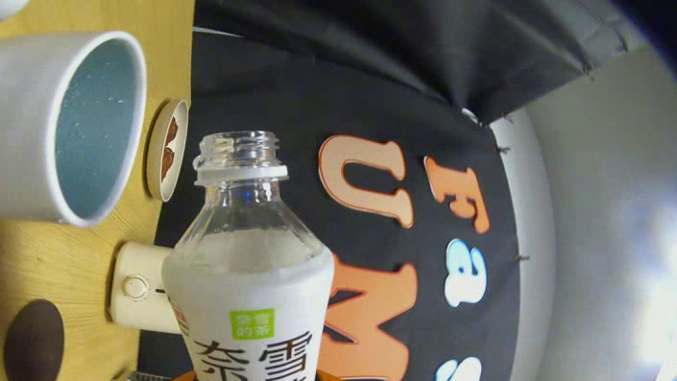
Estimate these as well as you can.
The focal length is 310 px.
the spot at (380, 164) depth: 974 millimetres
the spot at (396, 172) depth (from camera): 993 millimetres
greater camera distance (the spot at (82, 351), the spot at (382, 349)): the spot at (382, 349)
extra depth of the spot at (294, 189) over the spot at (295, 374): 692 millimetres
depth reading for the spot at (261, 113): 863 millimetres
